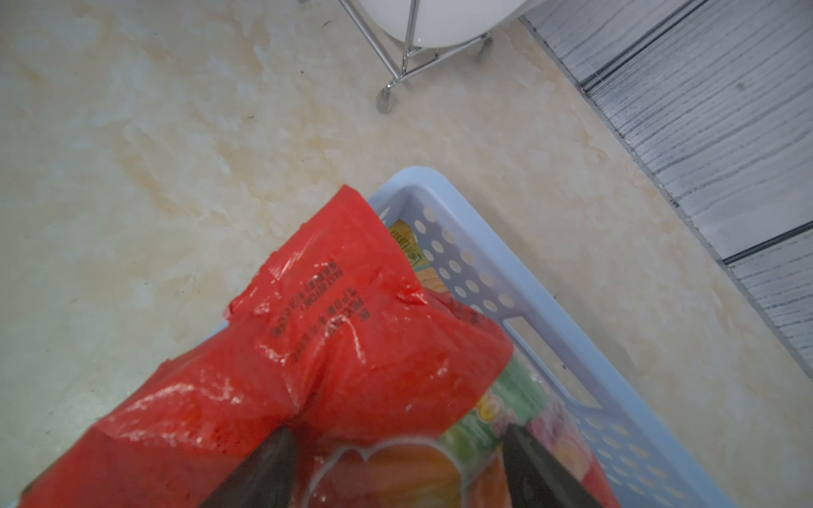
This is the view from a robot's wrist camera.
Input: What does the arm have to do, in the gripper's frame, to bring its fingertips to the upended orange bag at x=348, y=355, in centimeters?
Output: left: 1.5, then up: 3.4, then back: 0.3
